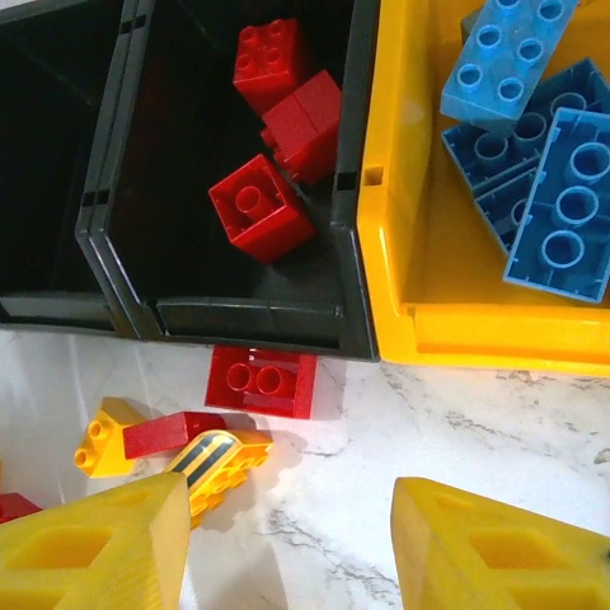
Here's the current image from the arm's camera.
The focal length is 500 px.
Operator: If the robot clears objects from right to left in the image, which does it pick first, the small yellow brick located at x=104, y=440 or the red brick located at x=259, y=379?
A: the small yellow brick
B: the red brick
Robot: B
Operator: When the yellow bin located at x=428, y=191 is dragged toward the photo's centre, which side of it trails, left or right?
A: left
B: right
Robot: B
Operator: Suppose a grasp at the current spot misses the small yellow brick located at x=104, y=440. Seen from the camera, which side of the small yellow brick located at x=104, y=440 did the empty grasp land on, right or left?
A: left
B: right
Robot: B
